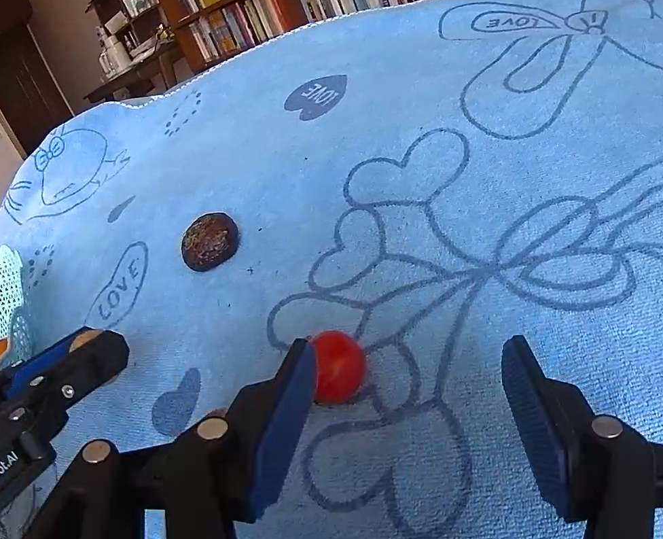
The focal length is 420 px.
Could you tell me how far apart pixel (617,100) and pixel (130,72) really are?
~2.259m
What's the extra depth of pixel (130,72) beyond the tomato at (339,368)?
~1.695m
Pixel (57,170) from pixel (581,461), distance?
~0.580m
How far away from the viewer does pixel (581,461) sit?
~0.064m
Under 0.1m from the camera, pixel (212,336)?
nope
Distance from the tomato at (339,368) to pixel (212,336)?
~0.091m
Find the depth of pixel (57,170).
~0.447m
